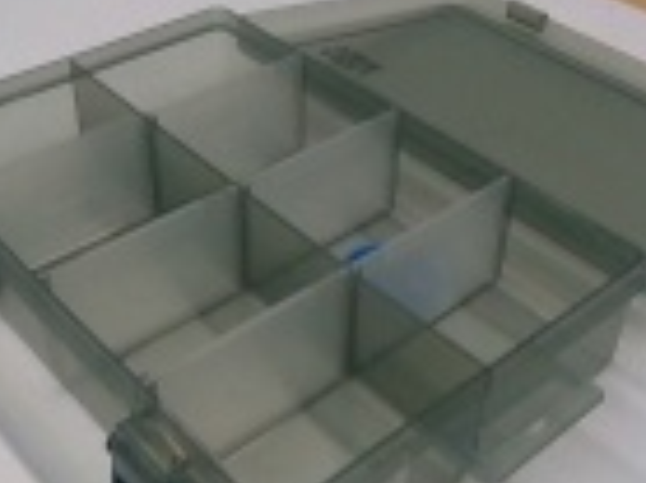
Operator: Does pixel x=44, y=53 or pixel x=164, y=137 sit farther from the camera?
Robot: pixel x=44, y=53
Operator: Please tell me whether pixel x=113, y=211 or pixel x=629, y=16 is farther from the camera.
Robot: pixel x=629, y=16
Operator: How far is pixel x=304, y=132 to pixel x=164, y=137? Use centimetres.
Robot: 7.1
Operator: Determine the distance from pixel x=611, y=11 to pixel x=44, y=53. Use centimetres.
Robot: 26.3
Operator: Could you check if pixel x=304, y=132 is closer to the camera than 30 centimetres? (Y/N)
Robot: N
